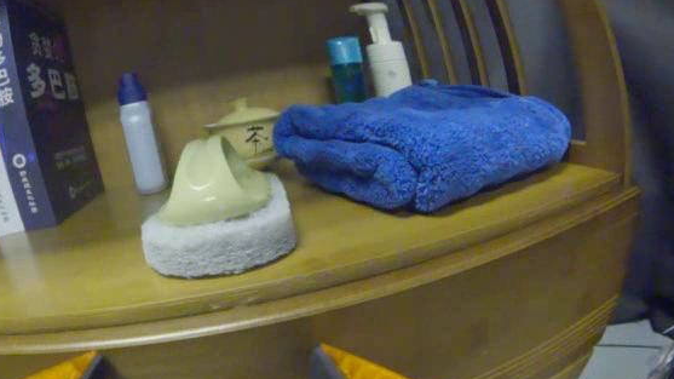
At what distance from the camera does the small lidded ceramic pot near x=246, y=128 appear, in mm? 356
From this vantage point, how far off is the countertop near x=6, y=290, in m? 0.147
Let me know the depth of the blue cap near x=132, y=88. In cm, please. 34.1
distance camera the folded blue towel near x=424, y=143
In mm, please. 191
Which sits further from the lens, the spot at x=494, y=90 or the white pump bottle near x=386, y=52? white pump bottle near x=386, y=52
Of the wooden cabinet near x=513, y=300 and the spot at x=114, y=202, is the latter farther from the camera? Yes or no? yes
